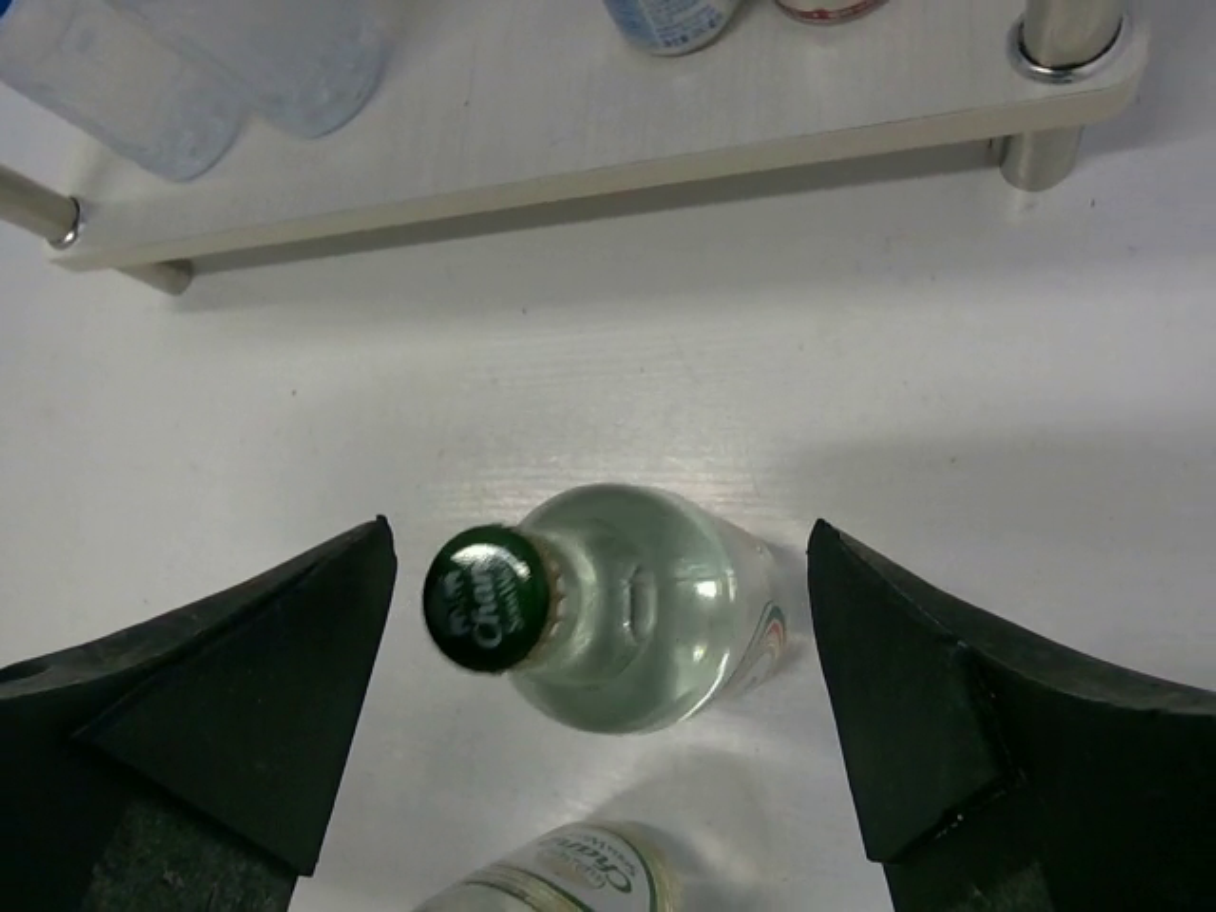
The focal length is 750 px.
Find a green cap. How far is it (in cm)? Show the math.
Location: (487, 593)
Opposite edges: (487, 527), (487, 671)
Size in the image = 671 − 527 = 144 px
True size ≈ 2.6 cm
Distance from the camera = focal length × true size / size in the image = 750 × 2.6 / 144 = 13.5 cm
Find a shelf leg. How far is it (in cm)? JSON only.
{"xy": [31, 208], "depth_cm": 36.9}
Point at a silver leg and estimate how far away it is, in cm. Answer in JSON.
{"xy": [1066, 37], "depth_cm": 20.7}
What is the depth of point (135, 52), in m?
0.310
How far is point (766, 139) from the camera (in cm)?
25.0
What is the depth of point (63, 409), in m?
0.467
